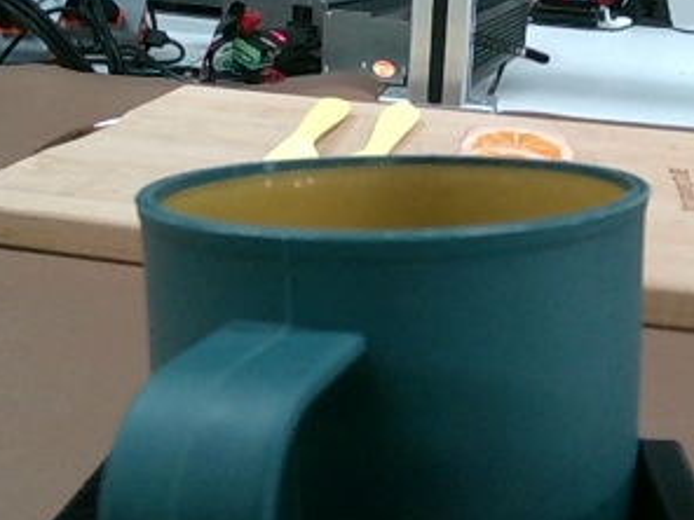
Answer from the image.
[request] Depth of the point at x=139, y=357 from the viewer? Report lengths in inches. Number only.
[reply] 11.9
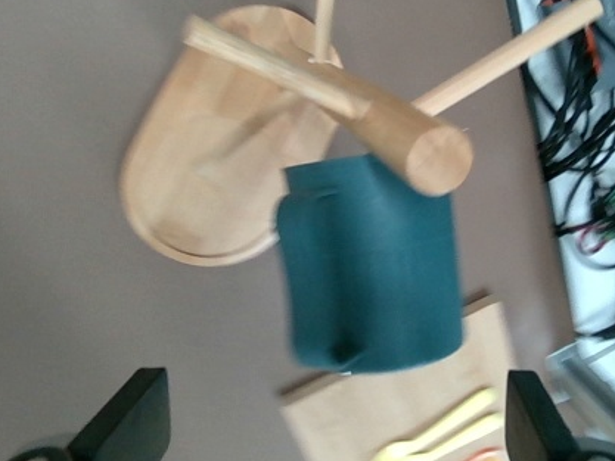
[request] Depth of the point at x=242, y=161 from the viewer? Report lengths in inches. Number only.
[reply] 18.2
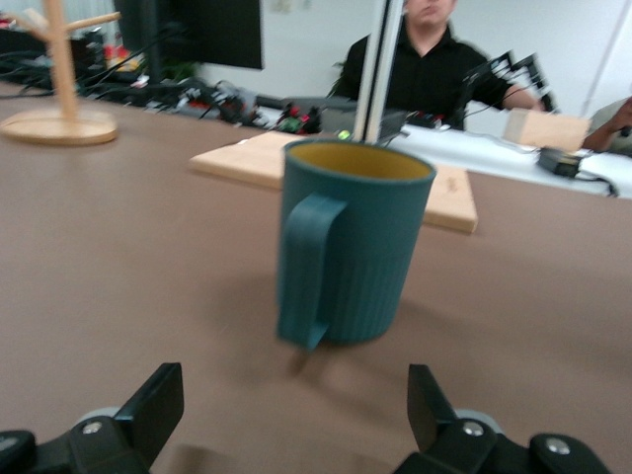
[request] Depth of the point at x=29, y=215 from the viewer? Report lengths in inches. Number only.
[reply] 12.0
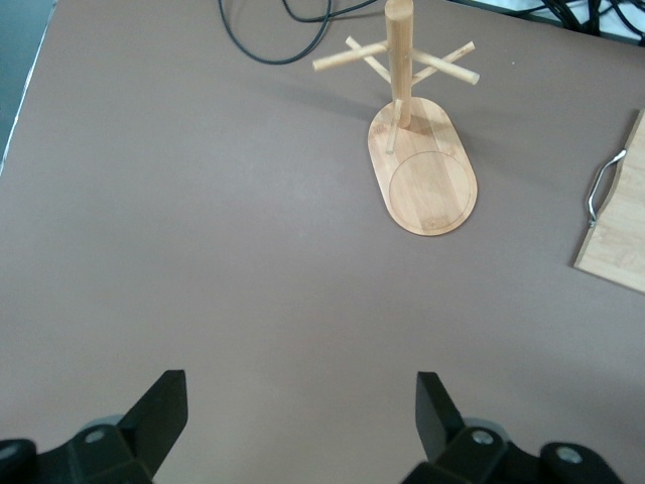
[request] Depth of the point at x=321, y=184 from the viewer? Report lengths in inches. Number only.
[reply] 24.9
